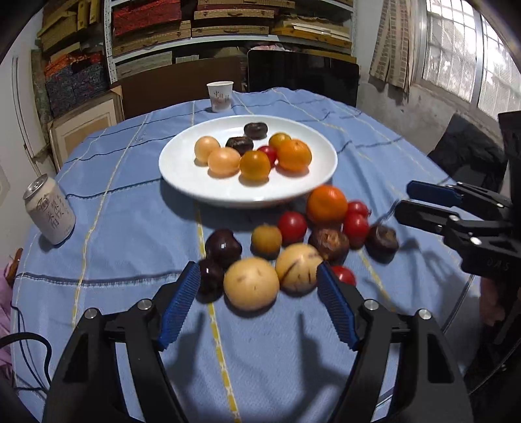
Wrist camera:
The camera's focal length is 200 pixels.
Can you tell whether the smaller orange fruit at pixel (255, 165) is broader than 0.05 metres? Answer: no
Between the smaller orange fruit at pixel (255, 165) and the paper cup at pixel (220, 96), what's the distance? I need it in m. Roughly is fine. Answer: about 0.35 metres
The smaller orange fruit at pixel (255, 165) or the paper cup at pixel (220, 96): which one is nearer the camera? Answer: the smaller orange fruit
